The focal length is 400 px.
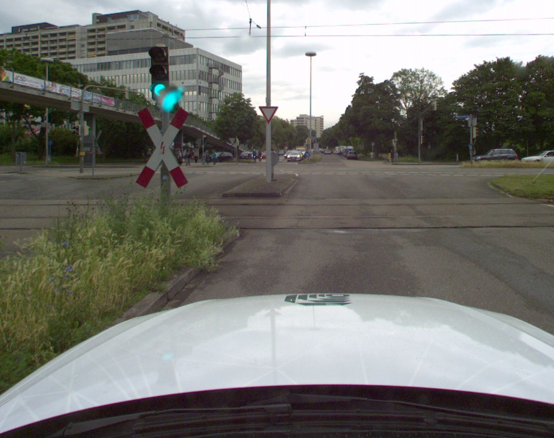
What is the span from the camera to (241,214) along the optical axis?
393 inches

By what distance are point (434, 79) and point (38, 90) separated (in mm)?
55984

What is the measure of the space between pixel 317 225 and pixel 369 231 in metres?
1.26

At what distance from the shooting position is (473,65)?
50037 mm

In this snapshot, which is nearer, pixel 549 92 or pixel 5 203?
pixel 5 203

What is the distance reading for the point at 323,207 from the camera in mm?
10851

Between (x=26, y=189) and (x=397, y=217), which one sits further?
(x=26, y=189)

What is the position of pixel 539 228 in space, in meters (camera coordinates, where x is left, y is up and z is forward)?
(-5.11, -0.20, 7.46)

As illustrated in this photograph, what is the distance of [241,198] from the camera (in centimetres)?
1329

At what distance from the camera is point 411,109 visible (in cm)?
5821

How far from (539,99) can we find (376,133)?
83.7 ft

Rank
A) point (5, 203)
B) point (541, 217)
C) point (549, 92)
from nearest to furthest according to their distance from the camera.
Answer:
point (541, 217)
point (5, 203)
point (549, 92)

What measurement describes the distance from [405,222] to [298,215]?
253cm

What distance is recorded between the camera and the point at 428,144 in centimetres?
5840

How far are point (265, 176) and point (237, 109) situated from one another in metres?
33.1

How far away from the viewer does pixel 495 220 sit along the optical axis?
839 centimetres

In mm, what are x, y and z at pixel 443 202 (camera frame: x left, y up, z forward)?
(-4954, 459, 11436)

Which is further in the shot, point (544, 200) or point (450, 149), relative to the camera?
point (450, 149)

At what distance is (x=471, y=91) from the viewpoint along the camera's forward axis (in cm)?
4885

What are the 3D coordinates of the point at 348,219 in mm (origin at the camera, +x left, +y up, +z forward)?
(-1655, -4, 8983)

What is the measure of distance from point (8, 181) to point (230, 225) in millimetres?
17957

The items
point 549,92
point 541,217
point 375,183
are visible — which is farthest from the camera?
point 549,92

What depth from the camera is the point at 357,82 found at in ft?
212
